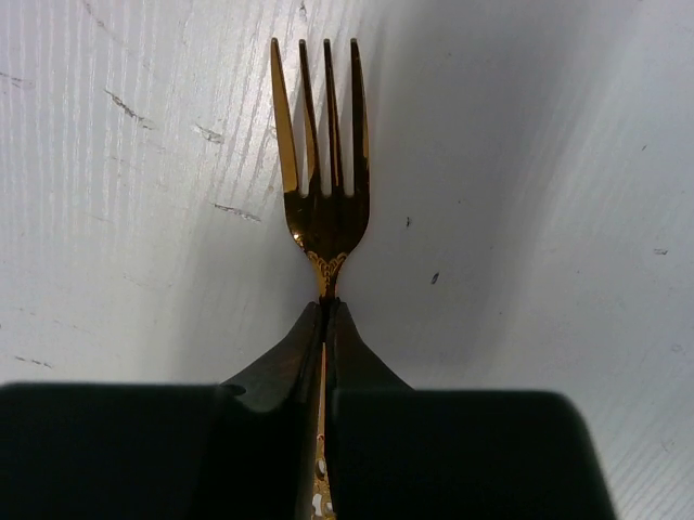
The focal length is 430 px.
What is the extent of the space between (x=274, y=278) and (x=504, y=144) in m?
0.085

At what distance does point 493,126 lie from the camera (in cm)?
12.5

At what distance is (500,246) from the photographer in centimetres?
13.9

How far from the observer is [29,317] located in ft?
0.504

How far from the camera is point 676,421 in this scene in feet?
0.540

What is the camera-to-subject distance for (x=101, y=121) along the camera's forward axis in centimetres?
12.7

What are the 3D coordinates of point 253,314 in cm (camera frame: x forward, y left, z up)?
(15.1, 3.3, -1.7)

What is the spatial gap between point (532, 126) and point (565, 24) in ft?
0.088

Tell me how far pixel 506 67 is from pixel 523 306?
0.077 m

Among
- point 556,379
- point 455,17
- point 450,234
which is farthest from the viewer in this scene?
point 556,379

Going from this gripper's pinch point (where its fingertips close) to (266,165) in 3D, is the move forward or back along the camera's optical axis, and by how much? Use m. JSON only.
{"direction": "back", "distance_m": 0.019}

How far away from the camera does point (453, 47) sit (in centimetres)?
11.7

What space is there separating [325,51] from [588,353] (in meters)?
0.136

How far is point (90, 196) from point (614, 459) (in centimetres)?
22.1

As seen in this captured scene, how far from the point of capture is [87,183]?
13.4 centimetres

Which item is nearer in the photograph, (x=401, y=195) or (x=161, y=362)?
(x=401, y=195)

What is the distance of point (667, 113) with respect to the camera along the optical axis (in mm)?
122

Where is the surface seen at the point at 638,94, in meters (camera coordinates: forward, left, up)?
(0.120, -0.083, 0.049)

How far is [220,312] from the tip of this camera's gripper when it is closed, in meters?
0.039

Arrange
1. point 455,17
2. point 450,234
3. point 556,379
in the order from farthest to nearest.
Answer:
point 556,379, point 450,234, point 455,17

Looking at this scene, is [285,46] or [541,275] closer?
[285,46]

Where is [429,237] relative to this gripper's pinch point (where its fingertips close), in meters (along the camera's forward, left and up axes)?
(-0.011, -0.033, 0.026)

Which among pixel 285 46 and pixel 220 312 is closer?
pixel 285 46

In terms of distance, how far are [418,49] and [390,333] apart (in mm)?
91

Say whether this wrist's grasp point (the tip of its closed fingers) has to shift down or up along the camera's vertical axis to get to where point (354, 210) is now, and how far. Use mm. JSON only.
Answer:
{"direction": "up", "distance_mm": 34}

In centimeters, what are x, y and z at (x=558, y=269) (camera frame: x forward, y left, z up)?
(14.1, -7.1, -0.1)

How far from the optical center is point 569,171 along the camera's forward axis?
12.9 centimetres
